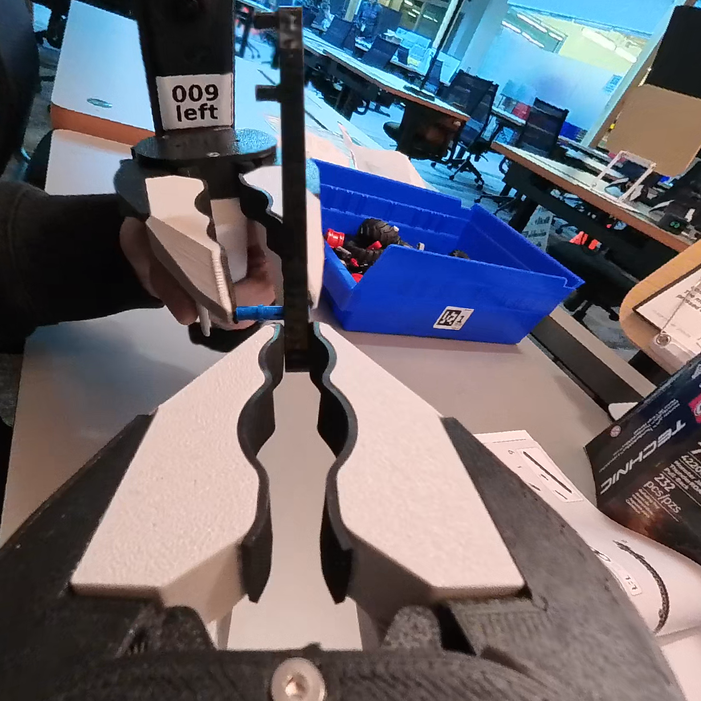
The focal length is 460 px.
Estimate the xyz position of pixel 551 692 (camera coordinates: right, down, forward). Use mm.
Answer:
(21, 37, 51)

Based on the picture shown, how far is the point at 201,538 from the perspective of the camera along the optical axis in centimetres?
6.6

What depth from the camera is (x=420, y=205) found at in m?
0.65

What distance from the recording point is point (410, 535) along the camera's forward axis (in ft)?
0.23

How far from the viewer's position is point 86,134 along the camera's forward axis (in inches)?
24.70

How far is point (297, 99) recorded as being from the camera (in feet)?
0.44

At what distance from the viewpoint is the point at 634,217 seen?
174.6 centimetres

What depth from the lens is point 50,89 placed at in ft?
9.05

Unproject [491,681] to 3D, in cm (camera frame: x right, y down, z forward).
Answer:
(1.5, 3.6, 5.1)

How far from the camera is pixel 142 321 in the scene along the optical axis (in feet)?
1.17

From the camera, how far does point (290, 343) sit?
13.9 cm

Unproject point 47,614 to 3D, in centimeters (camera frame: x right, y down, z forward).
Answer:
(-4.0, 3.5, 5.4)
